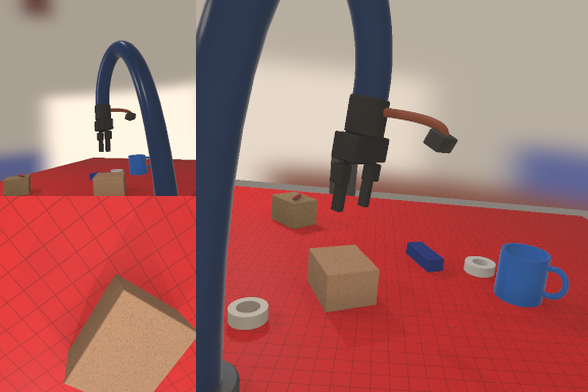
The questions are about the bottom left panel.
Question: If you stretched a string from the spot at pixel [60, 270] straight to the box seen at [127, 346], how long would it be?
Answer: Estimated: 103 mm.

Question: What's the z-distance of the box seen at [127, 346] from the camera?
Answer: Depth: 216 mm.

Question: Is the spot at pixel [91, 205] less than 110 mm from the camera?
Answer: no

